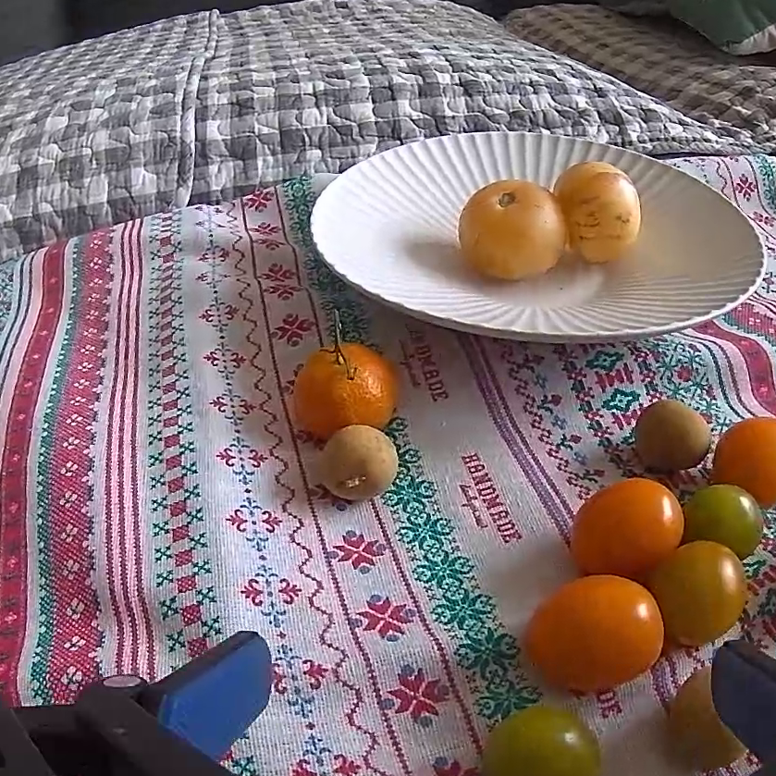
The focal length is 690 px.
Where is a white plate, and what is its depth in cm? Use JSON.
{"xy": [386, 219], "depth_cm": 32.3}
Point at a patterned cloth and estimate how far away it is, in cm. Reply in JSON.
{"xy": [47, 478], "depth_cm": 21.7}
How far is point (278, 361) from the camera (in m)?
0.275
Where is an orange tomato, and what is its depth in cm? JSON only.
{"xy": [628, 528], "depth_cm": 20.2}
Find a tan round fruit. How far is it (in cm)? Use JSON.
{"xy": [510, 232], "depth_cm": 29.8}
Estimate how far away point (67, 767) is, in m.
0.082
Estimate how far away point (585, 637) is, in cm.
17.9
